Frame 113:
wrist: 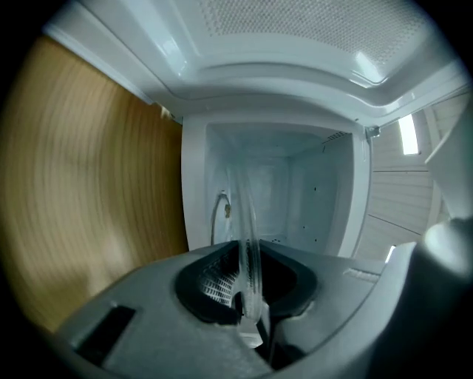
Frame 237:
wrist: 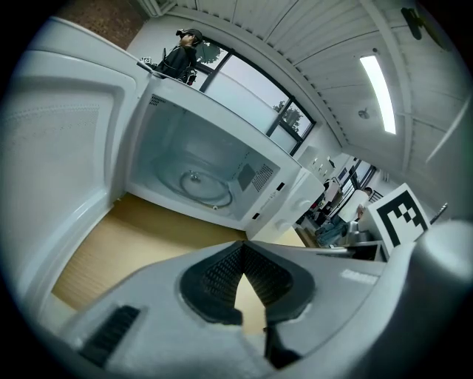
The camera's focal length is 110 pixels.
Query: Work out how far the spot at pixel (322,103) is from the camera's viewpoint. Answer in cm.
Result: 164.7cm
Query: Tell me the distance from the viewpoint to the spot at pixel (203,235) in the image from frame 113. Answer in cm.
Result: 12.8cm
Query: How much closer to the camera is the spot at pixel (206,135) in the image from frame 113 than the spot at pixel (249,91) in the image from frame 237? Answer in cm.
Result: 152.0cm
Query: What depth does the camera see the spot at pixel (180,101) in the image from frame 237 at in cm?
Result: 13.8cm
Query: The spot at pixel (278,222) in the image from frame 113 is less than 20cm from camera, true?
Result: no
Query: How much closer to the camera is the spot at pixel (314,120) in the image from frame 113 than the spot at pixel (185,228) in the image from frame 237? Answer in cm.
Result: 13.2cm
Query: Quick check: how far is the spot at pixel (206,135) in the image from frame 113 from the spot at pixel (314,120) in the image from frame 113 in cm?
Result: 13.1cm
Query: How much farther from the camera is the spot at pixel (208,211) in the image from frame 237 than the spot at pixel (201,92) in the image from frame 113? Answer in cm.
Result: 18.1cm
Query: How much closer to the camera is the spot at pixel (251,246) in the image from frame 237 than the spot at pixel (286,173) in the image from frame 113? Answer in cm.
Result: 20.7cm
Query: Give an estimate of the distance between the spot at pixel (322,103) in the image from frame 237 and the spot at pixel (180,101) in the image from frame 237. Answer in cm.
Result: 291.8cm
